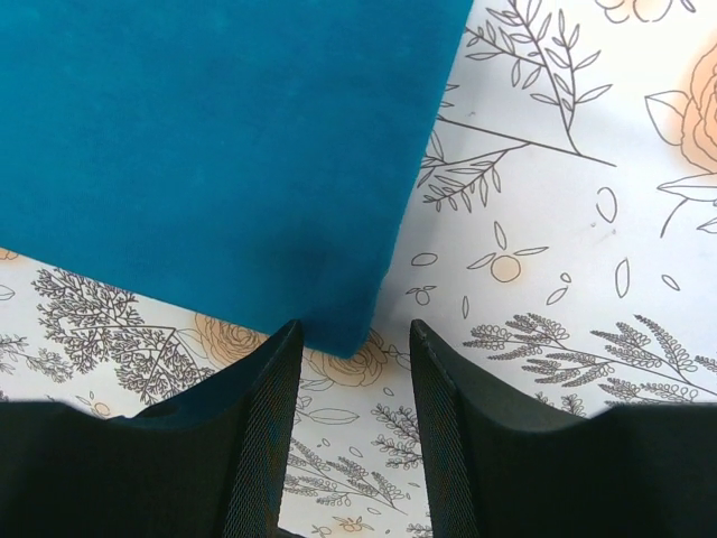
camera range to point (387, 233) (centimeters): 12.7
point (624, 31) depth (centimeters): 10.7
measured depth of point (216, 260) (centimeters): 14.2
